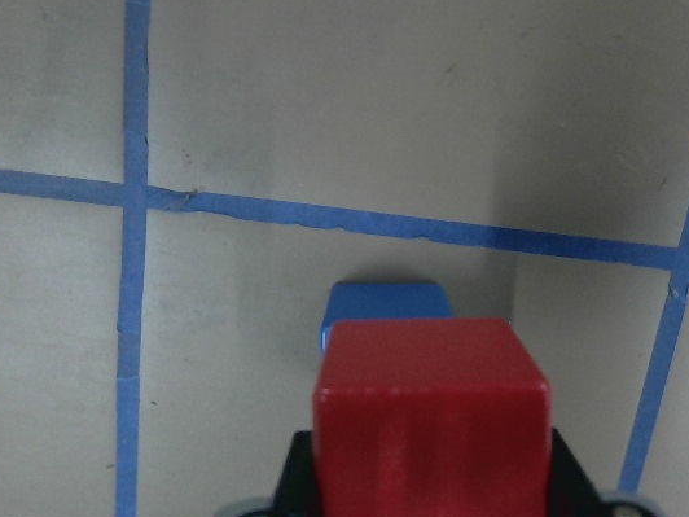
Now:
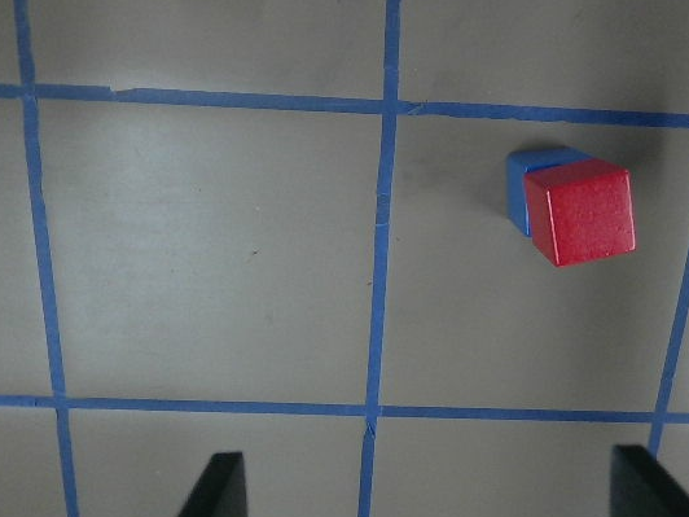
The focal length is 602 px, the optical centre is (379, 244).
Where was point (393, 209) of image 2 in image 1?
[145, 356]
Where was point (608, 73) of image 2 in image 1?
[500, 167]
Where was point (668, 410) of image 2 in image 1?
out of view
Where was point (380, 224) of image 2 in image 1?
[124, 378]
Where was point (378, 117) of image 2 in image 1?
[116, 210]
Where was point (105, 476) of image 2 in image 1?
out of view
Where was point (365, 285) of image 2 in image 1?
[105, 468]
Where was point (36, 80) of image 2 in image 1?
out of view
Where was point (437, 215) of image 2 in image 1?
[217, 371]
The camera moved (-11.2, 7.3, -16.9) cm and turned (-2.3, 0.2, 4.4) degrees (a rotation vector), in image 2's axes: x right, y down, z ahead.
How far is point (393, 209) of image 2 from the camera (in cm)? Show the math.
Match in image 1: (145, 356)
Lens distortion: small
Without the rotation = (145, 356) rotated by (2.3, -0.2, -4.4) degrees = (153, 349)
Parallax in x = 153 - 393 = -240 px
Pixels from centre = 153 - 379 = -226 px
Depth = (focal length * move right - pixels from centre * move ahead) / parallax = (602 * (-11.2) - (-226) * (-16.9)) / (-240) = (-6742.4 - 3819.4) / (-240) = -10561.8 / (-240) = 44.0 cm
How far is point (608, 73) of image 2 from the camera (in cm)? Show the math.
Match in image 1: (500, 167)
Lens distortion: small
Without the rotation = (500, 167) rotated by (2.3, -0.2, -4.4) degrees = (491, 133)
Parallax in x = 491 - 608 = -117 px
Pixels from centre = 491 - 379 = 112 px
Depth = (focal length * move right - pixels from centre * move ahead) / parallax = (602 * (-11.2) - 112 * (-16.9)) / (-117) = (-6742.4 - (-1892.8)) / (-117) = -4849.6 / (-117) = 41.4 cm
